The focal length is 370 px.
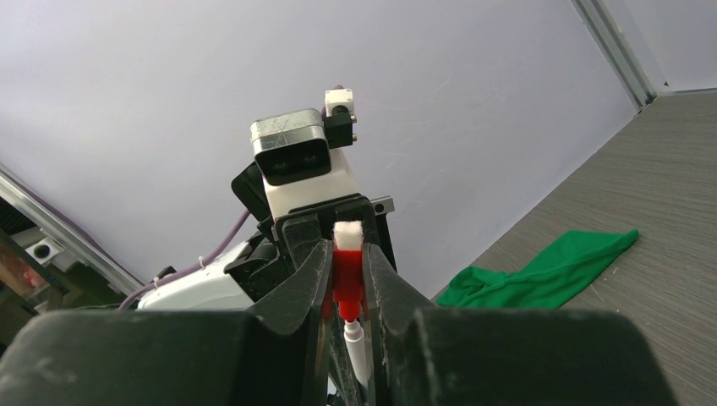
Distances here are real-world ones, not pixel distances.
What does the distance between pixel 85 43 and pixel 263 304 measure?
2.447ft

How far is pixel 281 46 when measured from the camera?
25.69 inches

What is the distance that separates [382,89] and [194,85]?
1.122 feet

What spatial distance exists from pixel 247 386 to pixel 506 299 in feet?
1.85

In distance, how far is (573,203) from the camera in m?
0.65

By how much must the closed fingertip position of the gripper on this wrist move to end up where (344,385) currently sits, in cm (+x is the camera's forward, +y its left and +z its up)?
(6.7, 0.3, -8.8)

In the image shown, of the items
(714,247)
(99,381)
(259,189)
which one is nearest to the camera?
(99,381)

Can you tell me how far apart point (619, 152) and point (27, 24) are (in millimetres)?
1044

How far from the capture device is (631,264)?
0.48 metres

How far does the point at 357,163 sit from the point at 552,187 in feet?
1.40

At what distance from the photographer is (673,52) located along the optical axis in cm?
64.7

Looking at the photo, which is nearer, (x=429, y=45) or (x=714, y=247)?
(x=714, y=247)

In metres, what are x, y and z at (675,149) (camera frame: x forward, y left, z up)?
(0.575, -0.510, 0.093)

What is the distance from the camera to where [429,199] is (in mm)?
753

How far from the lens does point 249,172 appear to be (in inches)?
11.94

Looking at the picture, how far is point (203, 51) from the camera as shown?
0.64m

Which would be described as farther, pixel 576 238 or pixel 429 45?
pixel 429 45

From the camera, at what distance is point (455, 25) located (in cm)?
68.3

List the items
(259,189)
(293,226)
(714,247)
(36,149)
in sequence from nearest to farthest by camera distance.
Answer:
1. (293,226)
2. (259,189)
3. (714,247)
4. (36,149)

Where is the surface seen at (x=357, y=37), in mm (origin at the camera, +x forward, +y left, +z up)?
(666, -6, 310)

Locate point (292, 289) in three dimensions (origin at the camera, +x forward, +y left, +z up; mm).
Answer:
(94, 16, -21)

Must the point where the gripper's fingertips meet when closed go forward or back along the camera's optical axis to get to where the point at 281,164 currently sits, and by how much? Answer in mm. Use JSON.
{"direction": "forward", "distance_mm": 65}

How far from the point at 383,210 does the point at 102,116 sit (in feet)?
2.09

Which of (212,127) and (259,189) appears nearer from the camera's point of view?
(259,189)

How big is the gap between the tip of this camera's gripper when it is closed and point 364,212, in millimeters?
68

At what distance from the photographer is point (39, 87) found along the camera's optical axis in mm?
618

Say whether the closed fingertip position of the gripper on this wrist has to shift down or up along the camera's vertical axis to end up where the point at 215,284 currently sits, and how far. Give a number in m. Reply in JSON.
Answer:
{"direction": "down", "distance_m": 0.061}
